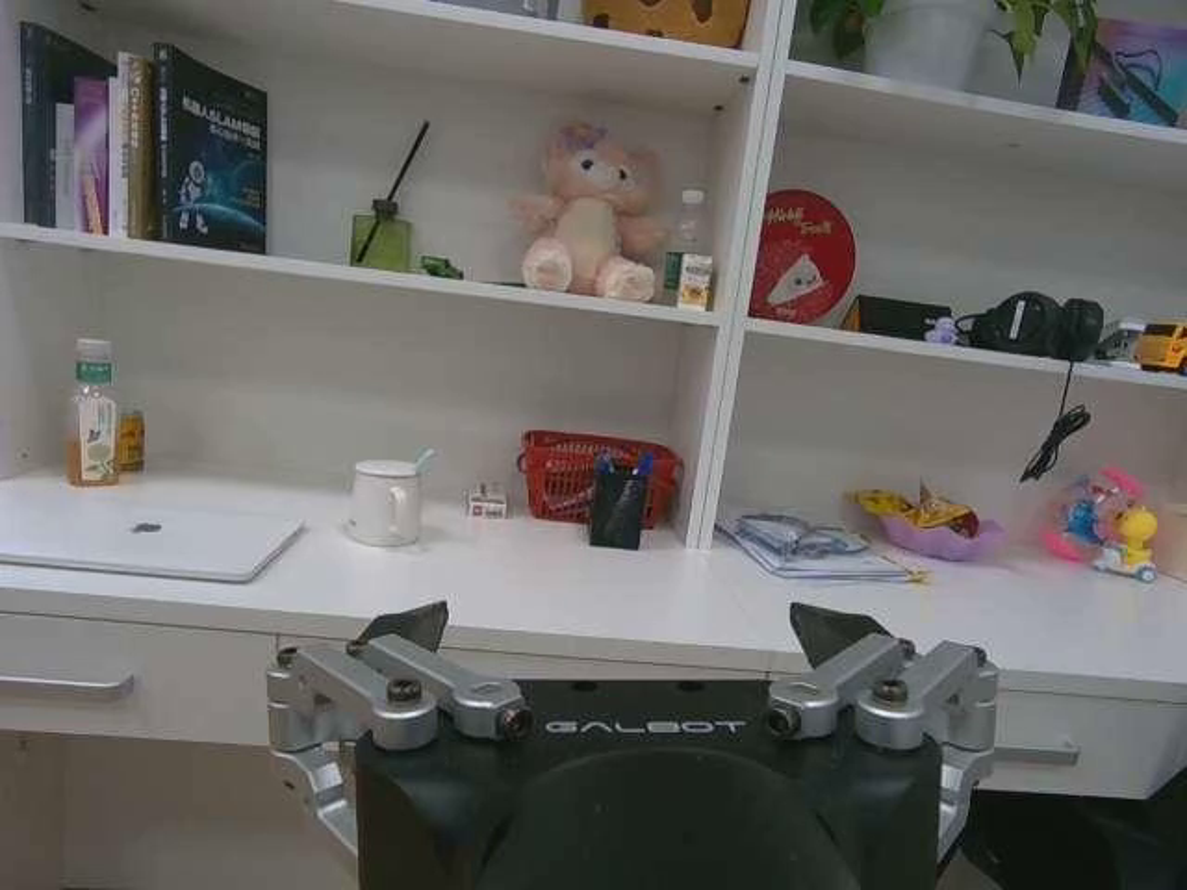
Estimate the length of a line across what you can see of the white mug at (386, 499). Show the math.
Physical size ≈ 10.8 cm
Edges: (379, 545), (393, 461)
Apparent size = √((393 - 379)² + (545 - 461)²) = 85 px
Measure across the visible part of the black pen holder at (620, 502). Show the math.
Physical size ≈ 7.3 cm
Edges: (593, 499), (644, 506)
Apparent size = √((644 - 593)² + (506 - 499)²) = 51 px
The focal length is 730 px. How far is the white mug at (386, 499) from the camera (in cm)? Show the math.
Depth = focal length × physical size / apparent size = 730 × 10.8 / 85 = 92.8 cm
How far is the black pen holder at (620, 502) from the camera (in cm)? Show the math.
Depth = focal length × physical size / apparent size = 730 × 7.3 / 51 = 104.5 cm
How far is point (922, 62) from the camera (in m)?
1.011
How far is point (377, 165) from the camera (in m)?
1.168
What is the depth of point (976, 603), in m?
0.987
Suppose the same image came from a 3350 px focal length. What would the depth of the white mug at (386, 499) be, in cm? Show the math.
Depth = focal length × physical size / apparent size = 3350 × 10.8 / 85 = 425.6 cm
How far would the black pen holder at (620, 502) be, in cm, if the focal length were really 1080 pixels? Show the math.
Depth = focal length × physical size / apparent size = 1080 × 7.3 / 51 = 154.6 cm
